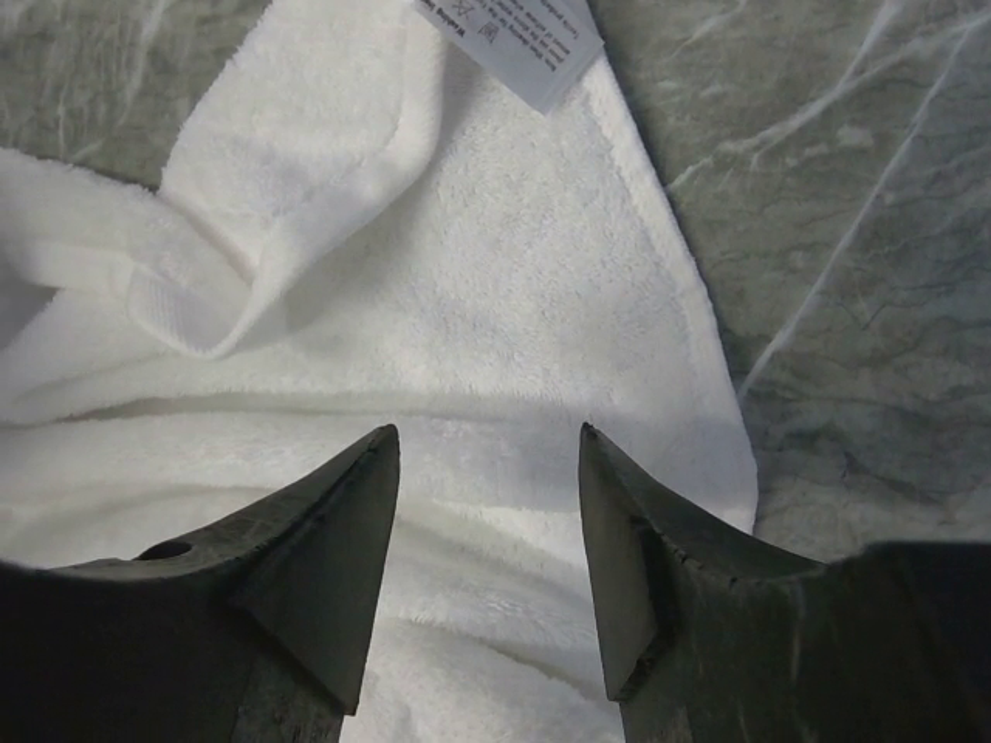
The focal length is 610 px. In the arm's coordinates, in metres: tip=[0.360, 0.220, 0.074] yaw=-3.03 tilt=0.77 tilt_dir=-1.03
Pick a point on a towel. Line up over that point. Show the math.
Towel: pixel (373, 243)
Where the gripper would land: (561, 392)
Offset right in the picture ≈ -0.069 m
Offset up in the picture ≈ 0.050 m
Picture right, in the arm's axes = (cos(yaw), sin(yaw)) = (cos(-3.03), sin(-3.03)) = (-0.994, -0.111)
Picture up, in the arm's axes = (-sin(yaw), cos(yaw)) = (0.111, -0.994)
Move = offset right × picture right + offset up × picture up = -0.069 × (-0.994, -0.111) + 0.050 × (0.111, -0.994) = (0.074, -0.042) m
New position = tip + move = (0.360, 0.220) + (0.074, -0.042) = (0.434, 0.178) m
Distance to move = √(0.074² + (-0.042)²) = 0.085 m
Already lined up (within 0.02 m)? 0.085 ≥ 0.02, so no
